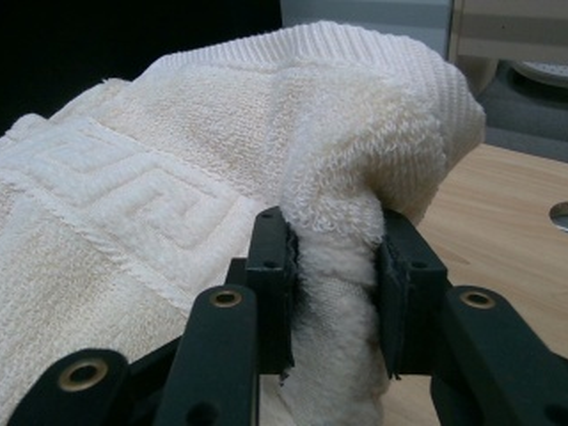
Q1. Calculate the distance from the surface at (364, 142) to the surface at (6, 215).
A1. 11.8 cm.

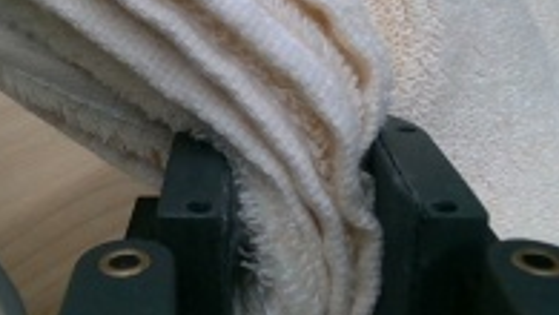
Q2. Calculate the distance from the surface at (10, 307) to the towel at (299, 30).
A2. 12.2 cm.

